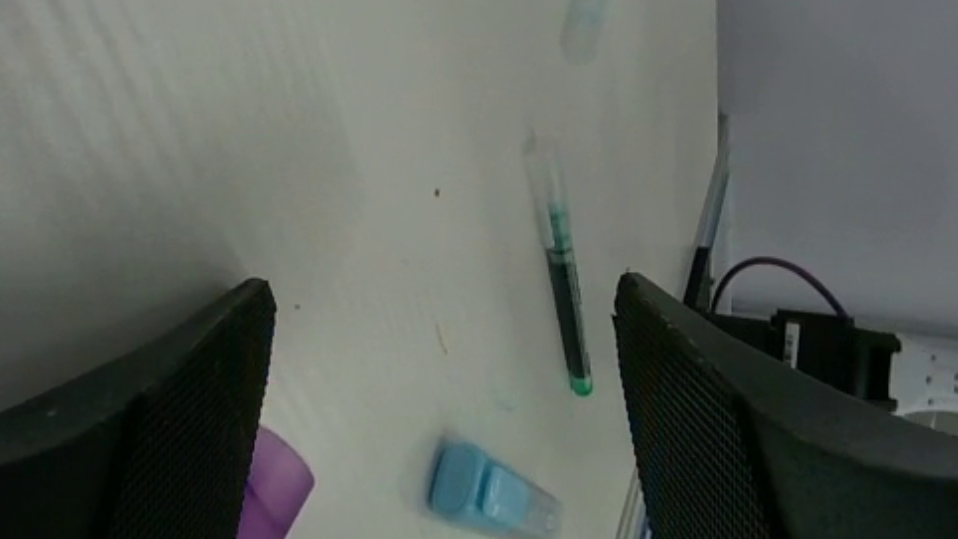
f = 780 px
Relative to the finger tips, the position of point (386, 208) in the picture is higher.
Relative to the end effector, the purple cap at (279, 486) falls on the left.
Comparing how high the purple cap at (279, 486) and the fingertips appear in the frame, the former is lower.
